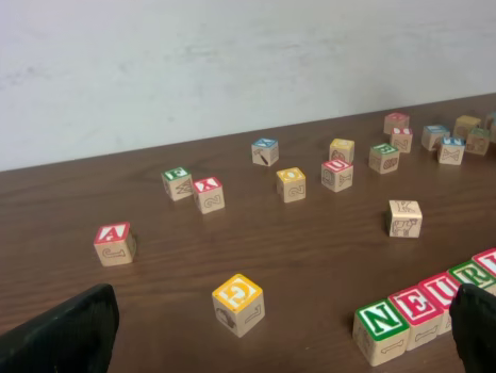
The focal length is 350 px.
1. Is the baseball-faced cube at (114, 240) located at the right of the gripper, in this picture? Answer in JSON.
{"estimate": false}
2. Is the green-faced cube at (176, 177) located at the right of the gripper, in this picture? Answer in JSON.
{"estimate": false}
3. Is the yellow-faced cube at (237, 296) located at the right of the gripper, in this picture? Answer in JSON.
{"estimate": false}
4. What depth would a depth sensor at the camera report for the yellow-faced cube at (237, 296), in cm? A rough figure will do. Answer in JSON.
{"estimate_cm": 27}
